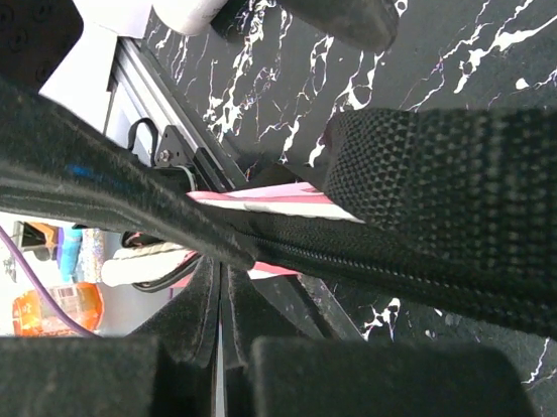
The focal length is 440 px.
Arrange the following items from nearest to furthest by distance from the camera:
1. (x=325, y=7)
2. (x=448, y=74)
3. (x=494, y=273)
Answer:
1. (x=494, y=273)
2. (x=325, y=7)
3. (x=448, y=74)

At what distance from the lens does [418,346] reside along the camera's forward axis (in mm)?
35

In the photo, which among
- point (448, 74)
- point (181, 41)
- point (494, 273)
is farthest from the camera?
point (181, 41)

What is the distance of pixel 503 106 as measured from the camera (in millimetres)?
255

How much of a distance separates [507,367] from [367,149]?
0.045m

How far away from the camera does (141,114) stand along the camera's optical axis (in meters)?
0.626

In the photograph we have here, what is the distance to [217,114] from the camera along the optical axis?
0.471m

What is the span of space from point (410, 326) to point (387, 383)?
0.293 m

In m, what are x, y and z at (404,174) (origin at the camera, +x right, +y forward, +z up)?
(0.019, 0.068, 0.005)

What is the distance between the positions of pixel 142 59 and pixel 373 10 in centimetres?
57.6

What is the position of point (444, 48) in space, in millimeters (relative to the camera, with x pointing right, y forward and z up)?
(100, 279, 98)

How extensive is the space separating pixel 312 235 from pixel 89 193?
4.6cm

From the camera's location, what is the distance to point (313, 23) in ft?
0.432

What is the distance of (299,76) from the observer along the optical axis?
374mm

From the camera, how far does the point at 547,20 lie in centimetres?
23.8

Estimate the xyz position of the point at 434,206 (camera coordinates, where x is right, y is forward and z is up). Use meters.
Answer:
(0.022, 0.065, 0.000)

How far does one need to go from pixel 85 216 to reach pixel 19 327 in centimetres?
76.8

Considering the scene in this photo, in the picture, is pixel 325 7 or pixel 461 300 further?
pixel 325 7

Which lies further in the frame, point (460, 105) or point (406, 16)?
point (406, 16)

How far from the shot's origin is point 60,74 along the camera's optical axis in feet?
2.117

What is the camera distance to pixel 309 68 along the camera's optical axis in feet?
1.196

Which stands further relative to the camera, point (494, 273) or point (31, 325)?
point (31, 325)

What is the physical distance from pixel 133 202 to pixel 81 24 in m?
0.075
